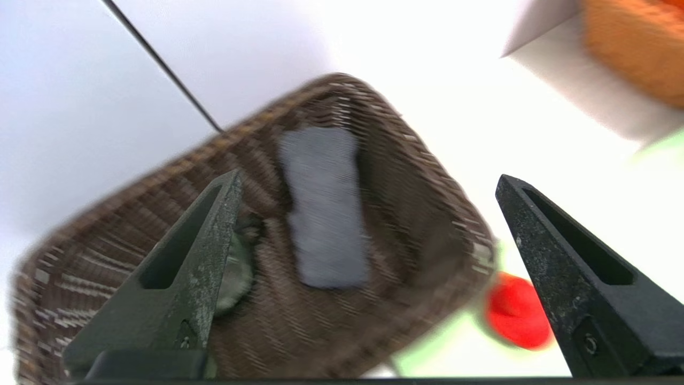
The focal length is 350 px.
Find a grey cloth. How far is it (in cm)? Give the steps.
Location: (317, 148)
Endpoints: (315, 127), (335, 287)
Size in the image = sqrt((335 - 315)^2 + (287 - 127)^2) = 161 px
True size ≈ 12.6 cm
Depth = focal length * true size / size in the image = 350 * 12.6 / 161 = 27.4 cm
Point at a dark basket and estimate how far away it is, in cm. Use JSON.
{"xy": [302, 332], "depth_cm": 28.0}
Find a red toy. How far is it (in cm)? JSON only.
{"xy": [516, 317], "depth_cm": 23.9}
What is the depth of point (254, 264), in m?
0.314
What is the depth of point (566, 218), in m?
0.094
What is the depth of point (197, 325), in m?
0.081
